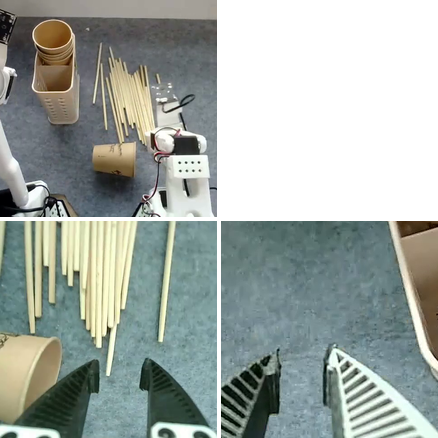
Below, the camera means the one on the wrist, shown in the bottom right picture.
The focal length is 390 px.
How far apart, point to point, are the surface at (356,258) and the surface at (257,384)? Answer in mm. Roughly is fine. 250 millimetres.
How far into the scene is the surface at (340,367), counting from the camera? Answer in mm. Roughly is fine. 124 millimetres.
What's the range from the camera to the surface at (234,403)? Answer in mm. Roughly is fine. 107 millimetres.
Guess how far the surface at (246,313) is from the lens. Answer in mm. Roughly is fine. 372 millimetres.
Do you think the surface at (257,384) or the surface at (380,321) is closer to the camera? The surface at (257,384).
